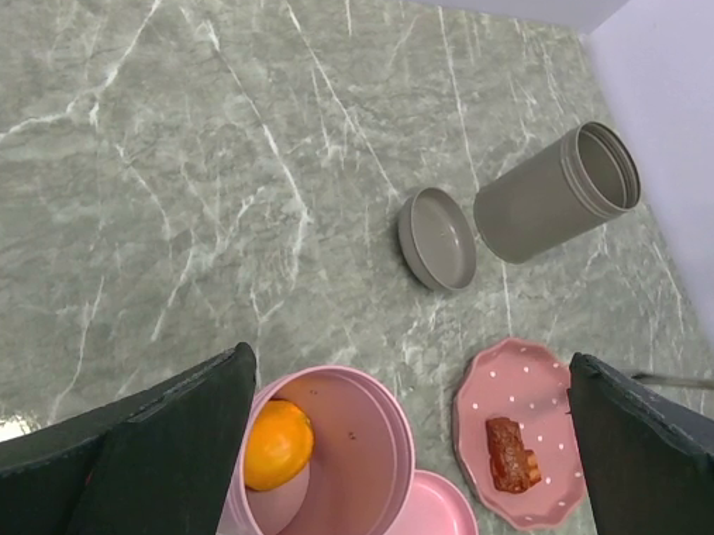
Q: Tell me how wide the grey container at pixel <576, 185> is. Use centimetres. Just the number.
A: 9.6
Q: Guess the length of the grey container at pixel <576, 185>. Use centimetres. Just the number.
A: 18.2
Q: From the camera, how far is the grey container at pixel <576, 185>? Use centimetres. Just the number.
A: 54.1
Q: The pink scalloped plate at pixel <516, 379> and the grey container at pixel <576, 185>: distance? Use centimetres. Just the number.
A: 21.4
